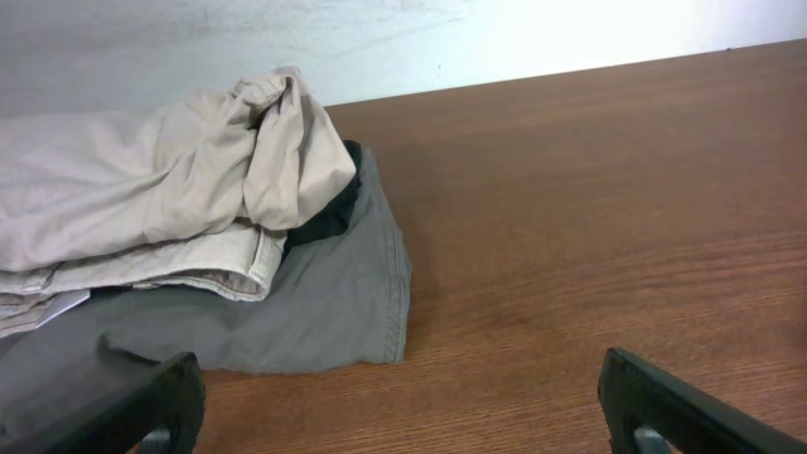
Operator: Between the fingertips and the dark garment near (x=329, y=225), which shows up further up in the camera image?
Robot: The dark garment near (x=329, y=225) is further up in the camera image.
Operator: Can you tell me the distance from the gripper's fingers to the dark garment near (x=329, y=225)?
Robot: My estimate: 0.209 meters.
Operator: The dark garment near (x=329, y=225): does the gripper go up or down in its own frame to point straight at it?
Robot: Shift down.
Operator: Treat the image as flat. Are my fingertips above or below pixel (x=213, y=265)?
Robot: In the image, the fingertips are below pixel (x=213, y=265).
